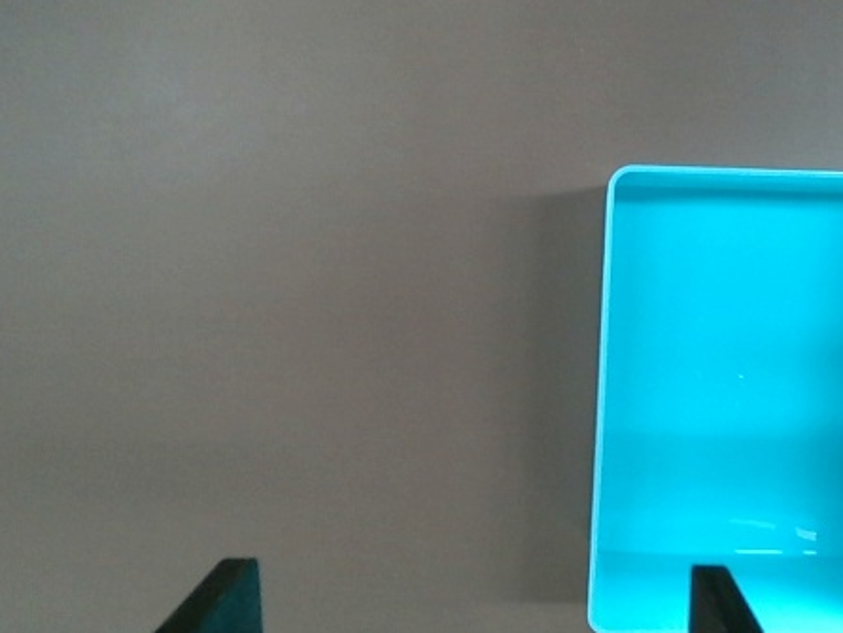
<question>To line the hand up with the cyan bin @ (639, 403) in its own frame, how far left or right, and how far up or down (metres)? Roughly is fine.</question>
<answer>Right by 0.10 metres and down by 0.06 metres</answer>
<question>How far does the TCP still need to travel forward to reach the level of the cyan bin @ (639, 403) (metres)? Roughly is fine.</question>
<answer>Roughly 0.41 metres</answer>
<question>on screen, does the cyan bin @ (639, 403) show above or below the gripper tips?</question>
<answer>Above</answer>
